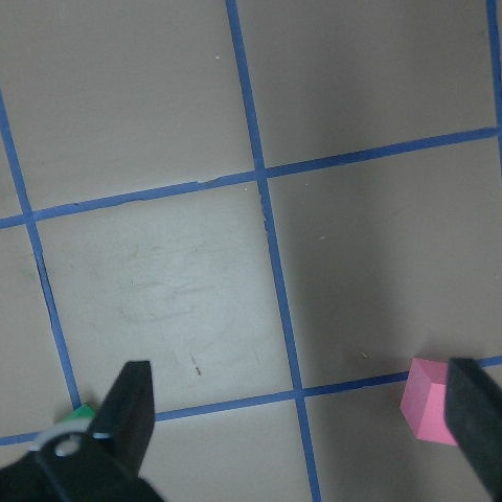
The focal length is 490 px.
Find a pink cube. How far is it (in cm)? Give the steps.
Position in the image: (424, 400)
Edge pixels: (420, 359), (430, 440)
Size in the image = sqrt((430 - 420)**2 + (440 - 359)**2) = 82 px
Actual size ~ 7.9 cm
Distance = focal length * actual size / size in the image = 490 * 7.9 / 82 = 47.2 cm
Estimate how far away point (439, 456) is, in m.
0.535
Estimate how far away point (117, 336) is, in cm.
51.1
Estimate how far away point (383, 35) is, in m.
0.454
